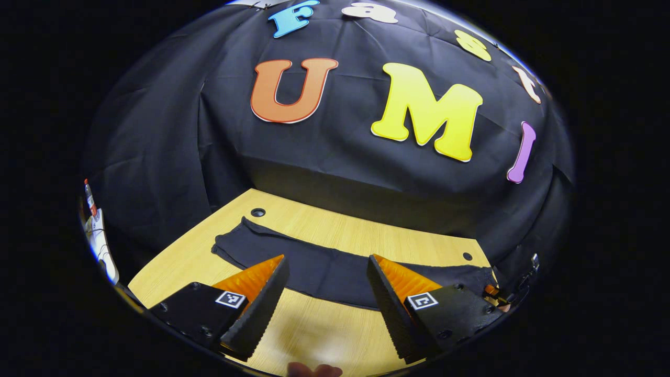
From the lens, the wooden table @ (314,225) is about 57.3 cm away.
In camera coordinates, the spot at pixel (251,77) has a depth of 46.2 cm.
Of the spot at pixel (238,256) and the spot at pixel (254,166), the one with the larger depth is the spot at pixel (254,166).
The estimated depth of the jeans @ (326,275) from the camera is 39.2 cm.
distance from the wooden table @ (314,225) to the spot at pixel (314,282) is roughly 24.4 cm
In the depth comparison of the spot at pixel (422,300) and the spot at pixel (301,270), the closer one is the spot at pixel (422,300).
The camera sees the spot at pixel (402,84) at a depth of 39.4 cm.
